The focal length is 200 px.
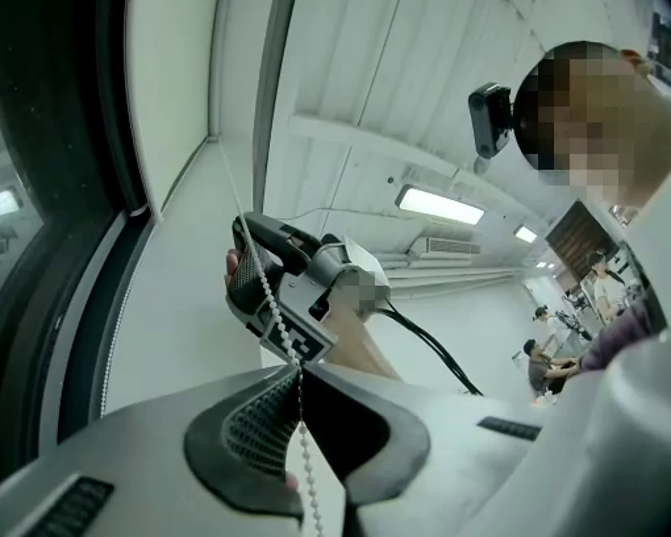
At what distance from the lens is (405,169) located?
160.7 centimetres

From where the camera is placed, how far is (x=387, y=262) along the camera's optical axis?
2.37 meters

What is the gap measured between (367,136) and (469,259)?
97.71 inches

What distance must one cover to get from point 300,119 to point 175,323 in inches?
44.12

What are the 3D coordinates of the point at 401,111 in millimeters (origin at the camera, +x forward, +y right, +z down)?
(1195, 512, -1111)

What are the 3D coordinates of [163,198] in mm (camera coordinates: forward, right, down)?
(336, -385, -165)

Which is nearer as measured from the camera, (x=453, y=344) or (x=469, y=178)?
(x=469, y=178)

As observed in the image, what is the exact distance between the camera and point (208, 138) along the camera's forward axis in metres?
0.67

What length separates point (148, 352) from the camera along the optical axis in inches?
7.51

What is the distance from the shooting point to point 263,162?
1.19m

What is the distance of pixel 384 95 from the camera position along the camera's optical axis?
3.538 feet

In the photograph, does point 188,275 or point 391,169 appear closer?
point 188,275

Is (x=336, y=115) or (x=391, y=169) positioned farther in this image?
(x=391, y=169)

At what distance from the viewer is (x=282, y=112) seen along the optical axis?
0.85 meters

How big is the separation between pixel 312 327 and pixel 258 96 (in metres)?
1.31

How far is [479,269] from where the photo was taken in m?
2.92

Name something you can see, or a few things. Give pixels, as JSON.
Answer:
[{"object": "beads", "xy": [284, 331]}]

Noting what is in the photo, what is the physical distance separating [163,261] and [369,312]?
366 mm
